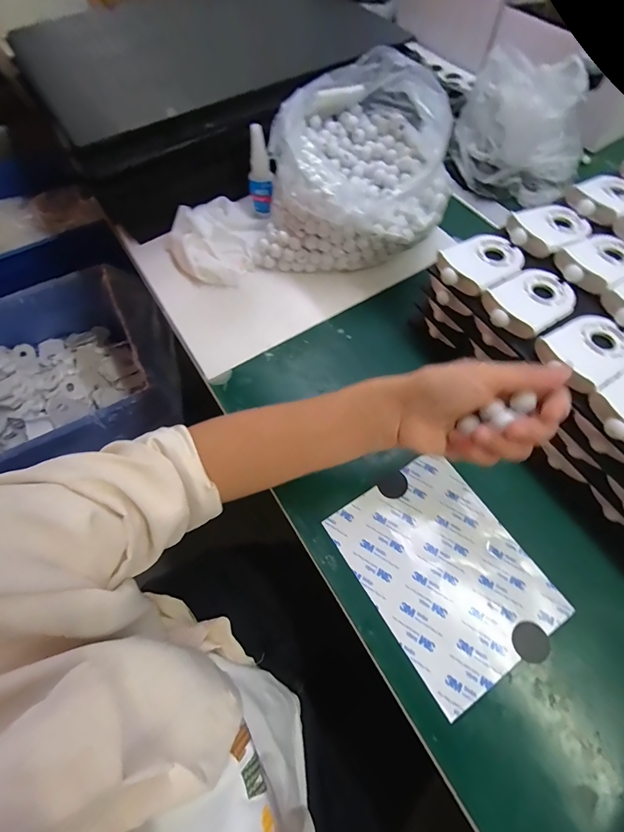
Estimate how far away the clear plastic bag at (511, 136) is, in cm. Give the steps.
Edge pixels: (519, 51), (520, 205)
Real size ~ 21.2 cm
Apparent size = sqrt((520 - 519)**2 + (205 - 51)**2) = 154 px
Focal length ~ 370 px
Depth = focal length * real size / apparent size = 370 * 21.2 / 154 = 50.9 cm
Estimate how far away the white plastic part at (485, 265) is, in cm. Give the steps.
Edge pixels: (443, 282), (519, 249)
Real size ~ 8.0 cm
Apparent size = sqrt((519 - 443)**2 + (282 - 249)**2) = 83 px
Depth = focal length * real size / apparent size = 370 * 8.0 / 83 = 35.7 cm
